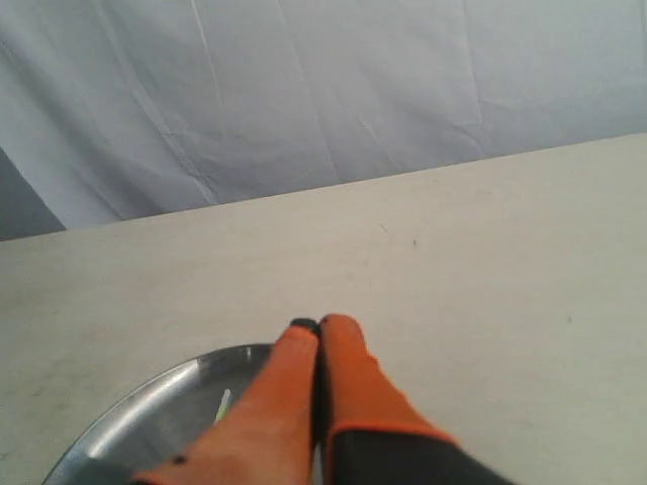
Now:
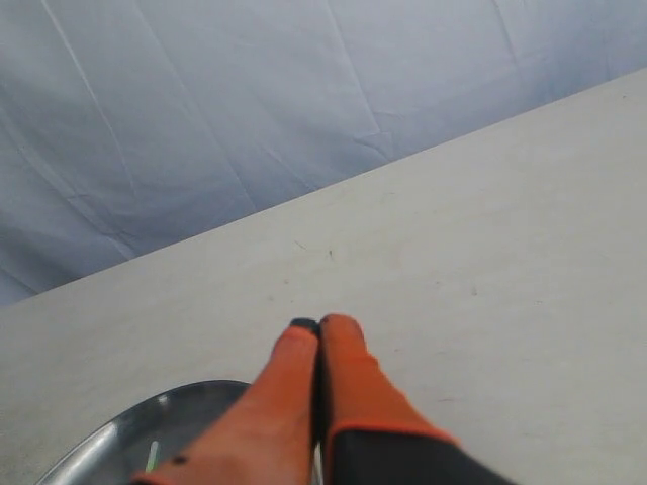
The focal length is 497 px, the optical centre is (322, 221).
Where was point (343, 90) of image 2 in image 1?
[452, 73]
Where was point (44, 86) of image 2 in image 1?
[161, 23]
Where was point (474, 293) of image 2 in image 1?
[566, 320]
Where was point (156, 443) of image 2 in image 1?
[228, 391]
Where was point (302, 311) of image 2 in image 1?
[379, 297]
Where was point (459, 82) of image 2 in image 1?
[580, 84]
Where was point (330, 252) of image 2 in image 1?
[413, 241]
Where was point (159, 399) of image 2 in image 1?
[233, 351]
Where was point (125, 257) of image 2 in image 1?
[206, 200]
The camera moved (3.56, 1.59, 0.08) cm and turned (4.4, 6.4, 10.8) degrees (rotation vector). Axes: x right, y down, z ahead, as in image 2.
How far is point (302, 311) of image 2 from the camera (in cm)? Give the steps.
Match in image 1: (379, 297)
Lens distortion: small
Corrected for the turn = (379, 297) rotated by (-4.4, -6.4, -10.8) degrees = (341, 329)
Shift in x = 341 − 302 = 39 px
Pixels from centre = 341 − 322 = 19 px
Depth = (focal length × move right − pixels from centre × move ahead) / shift = (497 × 3.56 − 19 × 0.08) / 39 = (1769.32 − 1.52) / 39 = 1767.8 / 39 = 45.3 cm
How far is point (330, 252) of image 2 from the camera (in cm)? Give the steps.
Match in image 1: (413, 241)
Lens distortion: small
Corrected for the turn = (413, 241) rotated by (-4.4, -6.4, -10.8) degrees = (363, 267)
Shift in x = 363 − 330 = 33 px
Pixels from centre = 363 − 322 = 41 px
Depth = (focal length × move right − pixels from centre × move ahead) / shift = (497 × 3.56 − 41 × 0.08) / 33 = (1769.32 − 3.28) / 33 = 1766.04 / 33 = 53.5 cm
